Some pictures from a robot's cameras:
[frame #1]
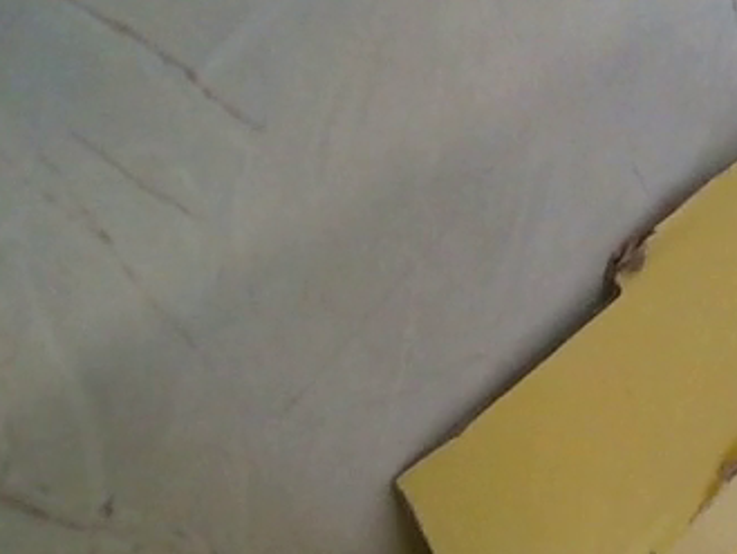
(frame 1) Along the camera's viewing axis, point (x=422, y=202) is 7 centimetres out.
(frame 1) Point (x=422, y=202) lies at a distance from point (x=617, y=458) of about 5 centimetres.
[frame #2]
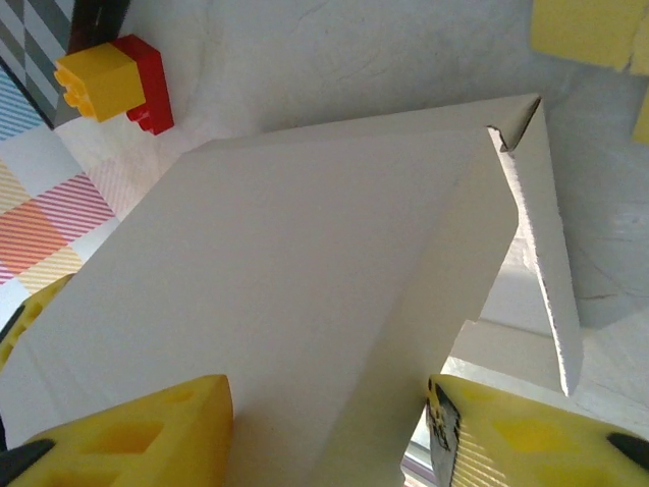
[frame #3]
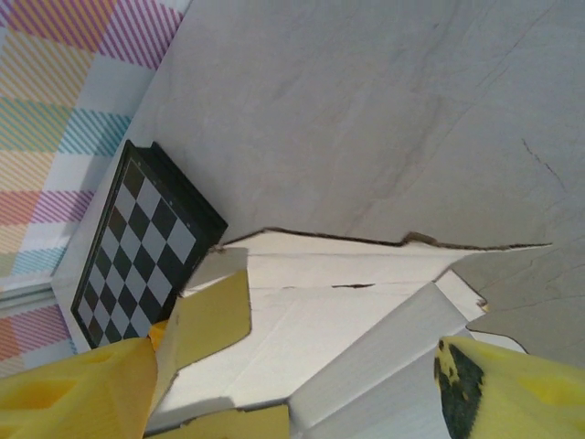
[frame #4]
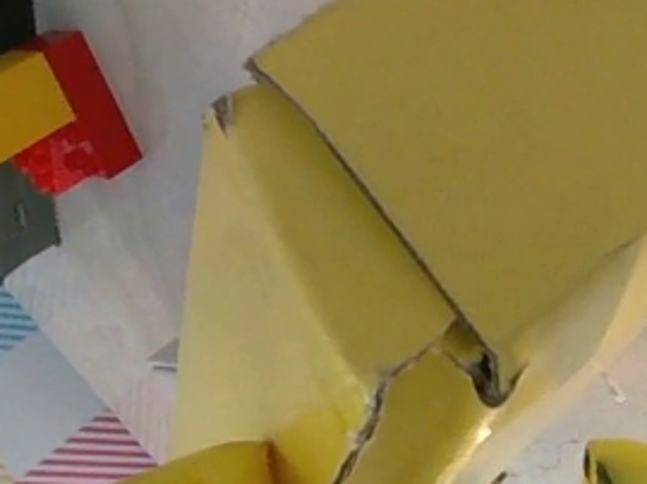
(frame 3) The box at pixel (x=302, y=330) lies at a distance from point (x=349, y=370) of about 7 centimetres.
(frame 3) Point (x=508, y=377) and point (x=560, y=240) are 23 centimetres apart.
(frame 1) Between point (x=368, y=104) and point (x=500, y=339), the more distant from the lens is point (x=500, y=339).
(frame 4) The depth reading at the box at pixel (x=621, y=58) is 8 centimetres.
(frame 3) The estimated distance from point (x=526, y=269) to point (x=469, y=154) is 9 centimetres.
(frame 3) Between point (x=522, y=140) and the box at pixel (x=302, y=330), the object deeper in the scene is point (x=522, y=140).
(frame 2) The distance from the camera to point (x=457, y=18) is 14 centimetres.
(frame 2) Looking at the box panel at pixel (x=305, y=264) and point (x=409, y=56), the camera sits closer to the box panel at pixel (x=305, y=264).
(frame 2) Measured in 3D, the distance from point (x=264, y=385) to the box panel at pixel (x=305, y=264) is 4 centimetres.
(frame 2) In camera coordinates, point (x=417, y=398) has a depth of 9 centimetres.
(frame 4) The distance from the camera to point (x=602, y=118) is 8 centimetres.
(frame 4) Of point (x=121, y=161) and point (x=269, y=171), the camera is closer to point (x=269, y=171).
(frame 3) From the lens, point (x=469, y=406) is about 8 centimetres away.
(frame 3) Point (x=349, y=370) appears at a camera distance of 24 centimetres.
